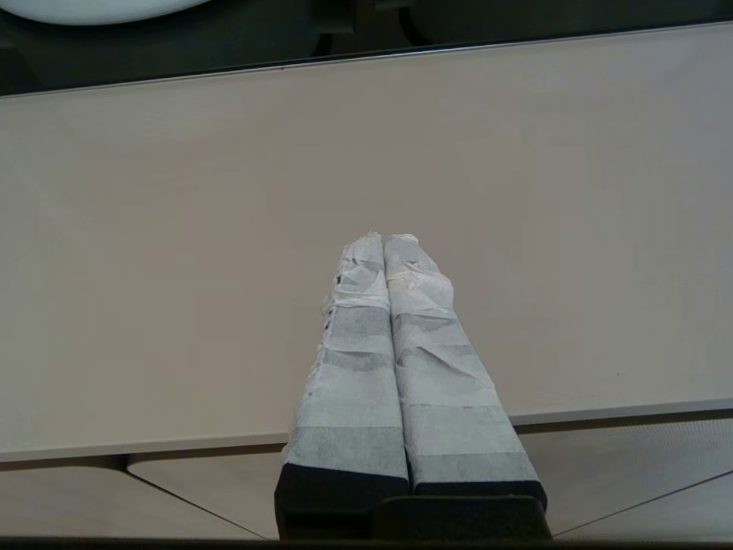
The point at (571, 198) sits 10.1 in from the camera.
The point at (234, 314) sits 8.9 in from the camera.
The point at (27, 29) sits 14.5 in from the camera.
